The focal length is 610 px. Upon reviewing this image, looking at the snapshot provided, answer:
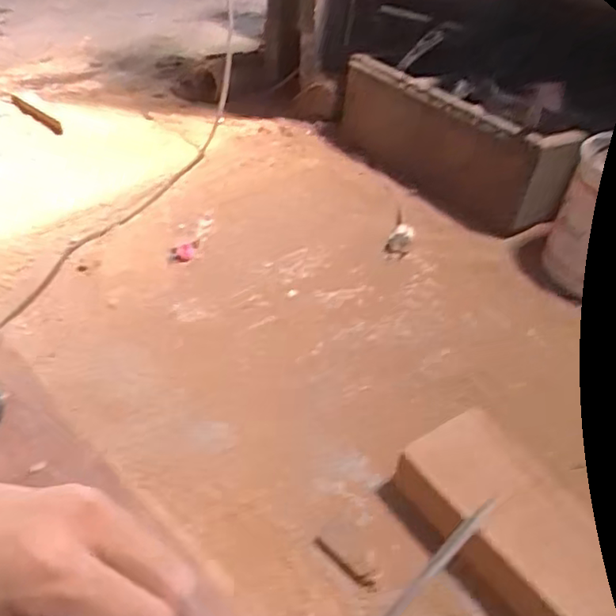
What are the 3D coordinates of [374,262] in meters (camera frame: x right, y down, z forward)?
(0.106, -0.073, 0.986)

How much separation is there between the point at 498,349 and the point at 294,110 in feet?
2.736

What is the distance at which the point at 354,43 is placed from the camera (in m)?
1.756

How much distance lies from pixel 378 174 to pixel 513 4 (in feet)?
1.230

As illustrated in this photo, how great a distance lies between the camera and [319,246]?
100.7 centimetres

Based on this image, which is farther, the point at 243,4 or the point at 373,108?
the point at 243,4

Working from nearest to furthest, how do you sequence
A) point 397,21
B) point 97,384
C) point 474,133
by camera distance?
point 97,384
point 474,133
point 397,21

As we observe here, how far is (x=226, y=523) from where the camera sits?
2.120 ft

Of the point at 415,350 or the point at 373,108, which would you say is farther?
the point at 373,108

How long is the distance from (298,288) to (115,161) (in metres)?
0.626

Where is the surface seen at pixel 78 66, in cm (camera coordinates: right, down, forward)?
(-69.2, -72.8, 185.4)

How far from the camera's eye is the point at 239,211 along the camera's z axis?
3.682 ft

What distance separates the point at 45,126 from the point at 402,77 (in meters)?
0.847

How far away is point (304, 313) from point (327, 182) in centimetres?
39.6

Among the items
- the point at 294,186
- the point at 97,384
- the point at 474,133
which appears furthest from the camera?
the point at 294,186

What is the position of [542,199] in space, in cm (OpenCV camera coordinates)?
(40.1, -18.6, 105.0)

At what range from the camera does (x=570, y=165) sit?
100.5 centimetres

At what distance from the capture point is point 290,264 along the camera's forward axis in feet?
3.213

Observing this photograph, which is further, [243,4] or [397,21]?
[243,4]

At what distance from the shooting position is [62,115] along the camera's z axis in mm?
1457

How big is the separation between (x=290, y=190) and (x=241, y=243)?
19.3 centimetres

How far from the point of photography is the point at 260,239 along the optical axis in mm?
1042

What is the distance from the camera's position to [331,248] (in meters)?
1.007
